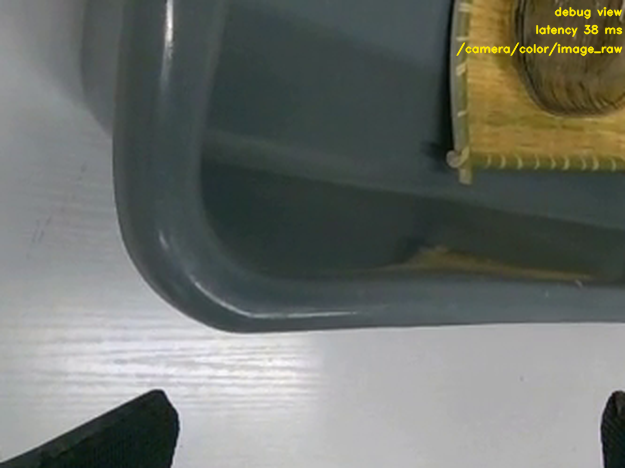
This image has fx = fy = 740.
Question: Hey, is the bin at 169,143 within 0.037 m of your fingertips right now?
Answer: No.

